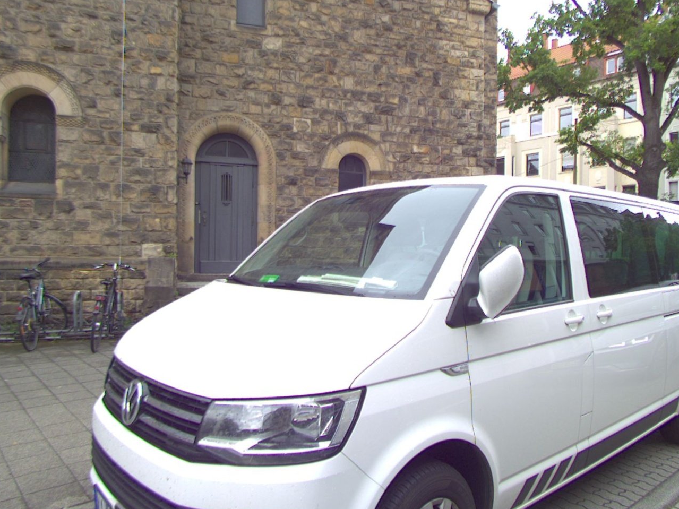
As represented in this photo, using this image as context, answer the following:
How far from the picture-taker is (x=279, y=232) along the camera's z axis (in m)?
3.49

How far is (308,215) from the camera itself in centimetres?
360

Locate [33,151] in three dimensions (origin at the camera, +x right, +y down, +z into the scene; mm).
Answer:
(-5071, -1642, 8768)

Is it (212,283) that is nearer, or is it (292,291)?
(292,291)

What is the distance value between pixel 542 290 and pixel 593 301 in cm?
28

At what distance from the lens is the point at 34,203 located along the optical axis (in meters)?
8.42

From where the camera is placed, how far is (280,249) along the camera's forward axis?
3544 millimetres

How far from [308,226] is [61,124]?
6.79m

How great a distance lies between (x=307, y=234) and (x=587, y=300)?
5.86 feet

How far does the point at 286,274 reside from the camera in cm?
305

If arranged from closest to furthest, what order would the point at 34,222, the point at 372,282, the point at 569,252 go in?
the point at 372,282, the point at 569,252, the point at 34,222

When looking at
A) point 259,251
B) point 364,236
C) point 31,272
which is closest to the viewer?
point 259,251

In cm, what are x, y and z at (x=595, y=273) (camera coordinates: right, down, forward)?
(153, 11, 313)

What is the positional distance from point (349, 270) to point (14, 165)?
8199mm

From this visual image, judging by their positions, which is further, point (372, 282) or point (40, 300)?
point (40, 300)

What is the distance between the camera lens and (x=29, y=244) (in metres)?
8.40

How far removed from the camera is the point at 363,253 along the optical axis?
13.5 ft

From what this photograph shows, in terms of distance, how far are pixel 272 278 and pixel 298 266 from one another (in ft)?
1.45

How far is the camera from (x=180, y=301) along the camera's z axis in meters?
2.82

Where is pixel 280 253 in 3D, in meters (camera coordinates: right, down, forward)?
(-0.39, -0.01, 3.53)

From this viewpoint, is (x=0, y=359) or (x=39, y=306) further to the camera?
(x=39, y=306)

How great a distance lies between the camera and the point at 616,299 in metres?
3.14

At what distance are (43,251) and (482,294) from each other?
7.63 m
